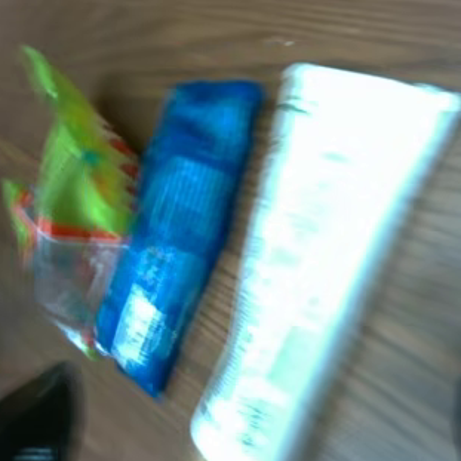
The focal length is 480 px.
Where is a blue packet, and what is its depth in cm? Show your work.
Pixel: (200, 146)
Opposite edges: (133, 377), (217, 82)
Size in the image = sqrt((217 - 133)^2 + (377 - 82)^2) = 307 px
Real size ≈ 17.2 cm
Distance from the camera = focal length * real size / size in the image = 480 * 17.2 / 307 = 26.9 cm
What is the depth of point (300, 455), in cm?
24.0
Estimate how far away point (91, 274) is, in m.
0.285
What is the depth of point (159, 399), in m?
0.292
